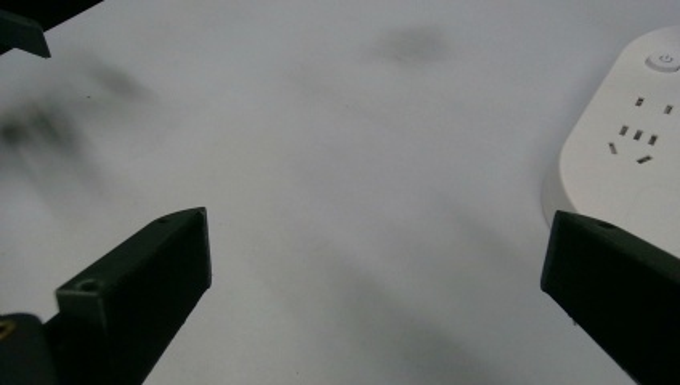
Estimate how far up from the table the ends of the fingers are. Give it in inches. 3.5 inches.
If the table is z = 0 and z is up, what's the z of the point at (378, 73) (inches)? 0.0 inches.
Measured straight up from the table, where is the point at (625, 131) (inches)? 1.1 inches.
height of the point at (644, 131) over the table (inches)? 1.2 inches.
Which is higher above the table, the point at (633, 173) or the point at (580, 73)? The point at (633, 173).
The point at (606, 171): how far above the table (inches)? 1.2 inches.
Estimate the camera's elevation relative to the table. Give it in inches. 7.3 inches.
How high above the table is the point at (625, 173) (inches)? 1.2 inches.
